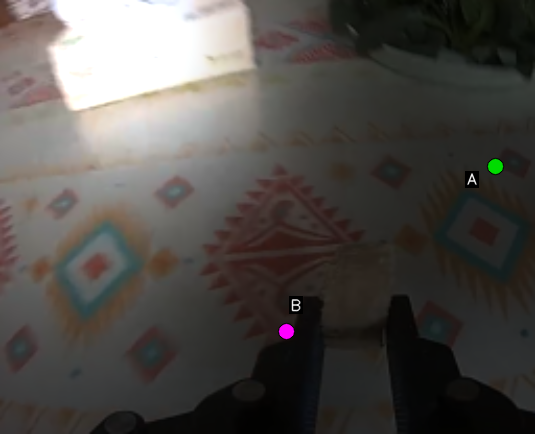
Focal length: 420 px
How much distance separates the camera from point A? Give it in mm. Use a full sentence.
Relative to the camera, point A sits at a depth of 200 mm.
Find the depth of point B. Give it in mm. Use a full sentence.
Point B sits 160 mm from the camera.
